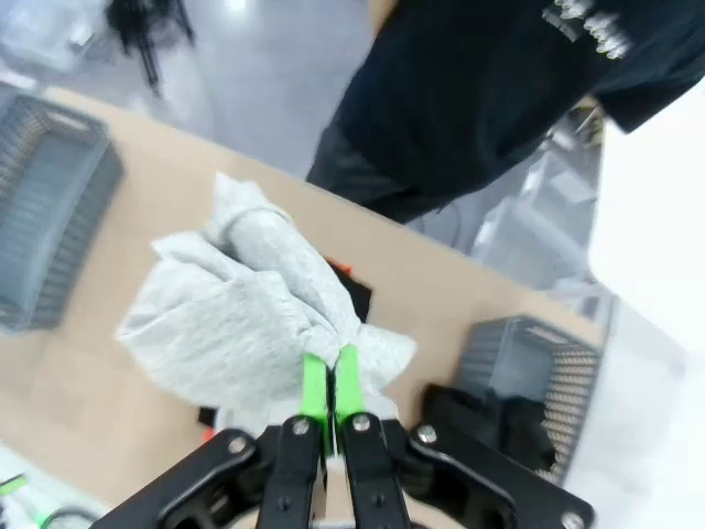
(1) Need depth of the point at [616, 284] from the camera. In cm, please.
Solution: 77.0 cm
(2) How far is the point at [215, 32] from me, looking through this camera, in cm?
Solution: 149.7 cm
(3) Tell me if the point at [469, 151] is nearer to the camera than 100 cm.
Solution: yes
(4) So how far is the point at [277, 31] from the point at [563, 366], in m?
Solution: 1.733 m
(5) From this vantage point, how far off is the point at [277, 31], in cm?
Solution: 156.8 cm
